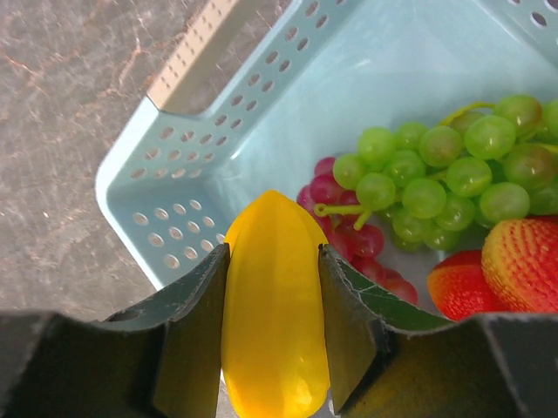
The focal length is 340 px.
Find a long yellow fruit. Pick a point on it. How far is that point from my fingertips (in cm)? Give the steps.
Where the fingertips would meet: at (274, 248), depth ≈ 14.9 cm
Long yellow fruit: at (274, 359), depth ≈ 11.4 cm
Ahead = object depth - fingertip depth = 11.4 - 14.9 = -3.5 cm
Right of the fingertips ≈ 0.0 cm
Down from the fingertips ≈ 3.3 cm
Straight-line distance = √(ahead² + right² + down²) = √((-3.5)² + 0.0² + 3.3²) = 4.8 cm
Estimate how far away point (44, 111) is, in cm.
30.8
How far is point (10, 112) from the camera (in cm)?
32.8
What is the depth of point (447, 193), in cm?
15.2
